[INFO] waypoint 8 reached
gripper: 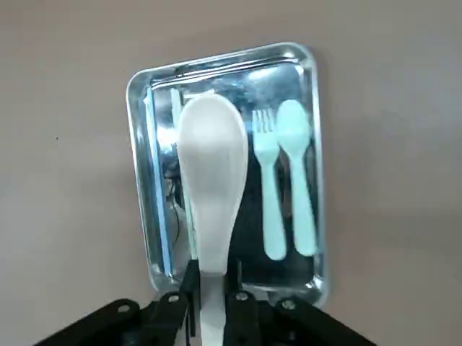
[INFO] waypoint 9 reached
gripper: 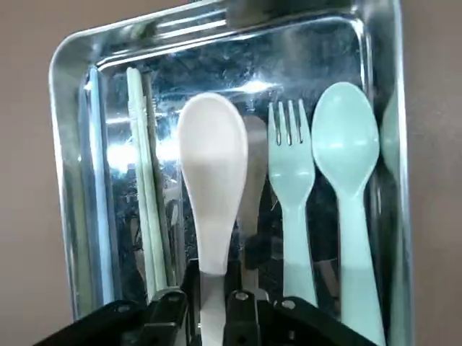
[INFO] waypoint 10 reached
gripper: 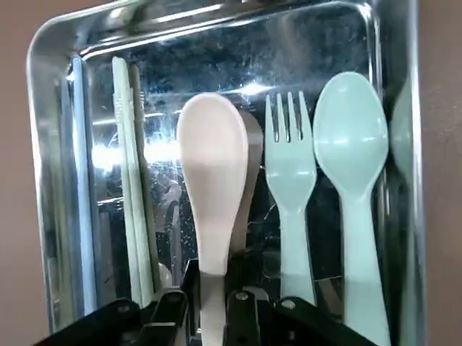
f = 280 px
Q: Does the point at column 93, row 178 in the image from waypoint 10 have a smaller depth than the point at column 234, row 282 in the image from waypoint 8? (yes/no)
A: no
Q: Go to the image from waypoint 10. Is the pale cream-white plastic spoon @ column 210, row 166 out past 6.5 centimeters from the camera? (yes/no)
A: yes
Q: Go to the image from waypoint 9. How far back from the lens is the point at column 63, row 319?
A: 22.3 centimeters
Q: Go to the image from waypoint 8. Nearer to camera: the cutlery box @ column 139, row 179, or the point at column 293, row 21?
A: the point at column 293, row 21
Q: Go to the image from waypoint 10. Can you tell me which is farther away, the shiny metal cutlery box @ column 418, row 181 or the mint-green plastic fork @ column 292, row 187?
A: the mint-green plastic fork
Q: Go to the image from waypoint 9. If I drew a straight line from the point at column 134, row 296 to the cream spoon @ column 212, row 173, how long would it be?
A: 12.2 centimeters
